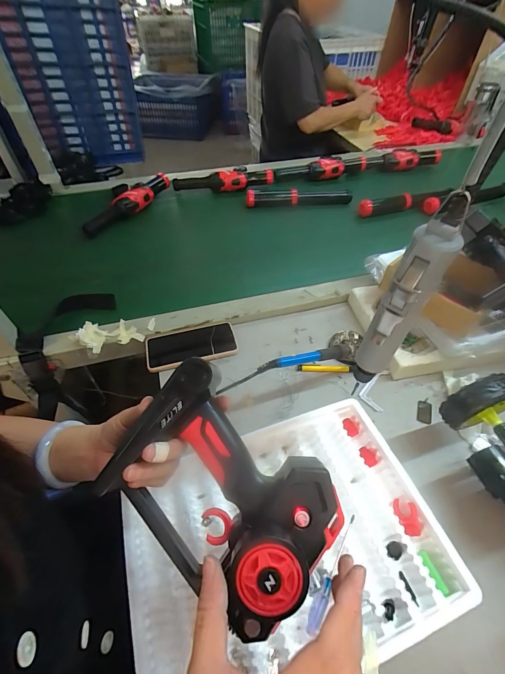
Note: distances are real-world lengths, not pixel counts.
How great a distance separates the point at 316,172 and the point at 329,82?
0.746m

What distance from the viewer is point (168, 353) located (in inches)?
23.31

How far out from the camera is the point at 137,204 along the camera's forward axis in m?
0.856

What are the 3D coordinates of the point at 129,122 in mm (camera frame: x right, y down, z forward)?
(-425, -741, 1084)

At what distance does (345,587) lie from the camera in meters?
0.179

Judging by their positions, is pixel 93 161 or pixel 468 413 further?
pixel 93 161

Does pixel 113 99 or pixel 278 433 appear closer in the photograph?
pixel 278 433

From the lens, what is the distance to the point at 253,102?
2.243 meters

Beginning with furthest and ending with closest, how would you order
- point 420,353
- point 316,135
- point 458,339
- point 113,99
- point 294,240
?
point 316,135 → point 113,99 → point 294,240 → point 420,353 → point 458,339

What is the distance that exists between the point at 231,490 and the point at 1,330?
0.510 metres

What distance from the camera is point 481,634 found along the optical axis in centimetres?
33.7

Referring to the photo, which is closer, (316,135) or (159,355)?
(159,355)

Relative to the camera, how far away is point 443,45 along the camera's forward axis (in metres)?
1.320

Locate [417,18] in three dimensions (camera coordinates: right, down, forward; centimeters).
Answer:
(63.6, -122.9, 120.9)

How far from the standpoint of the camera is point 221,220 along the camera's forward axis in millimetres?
880

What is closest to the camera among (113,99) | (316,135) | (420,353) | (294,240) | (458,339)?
(458,339)

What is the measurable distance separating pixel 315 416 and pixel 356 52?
220.9 cm

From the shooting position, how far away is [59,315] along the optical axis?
0.600 metres

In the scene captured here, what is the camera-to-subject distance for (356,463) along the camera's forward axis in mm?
436

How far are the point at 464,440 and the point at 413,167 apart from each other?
37.93 inches

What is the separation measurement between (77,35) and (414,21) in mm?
1245

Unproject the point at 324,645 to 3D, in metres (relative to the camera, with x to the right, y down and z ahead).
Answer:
(0.038, 0.163, 0.166)

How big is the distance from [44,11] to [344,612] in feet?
4.523
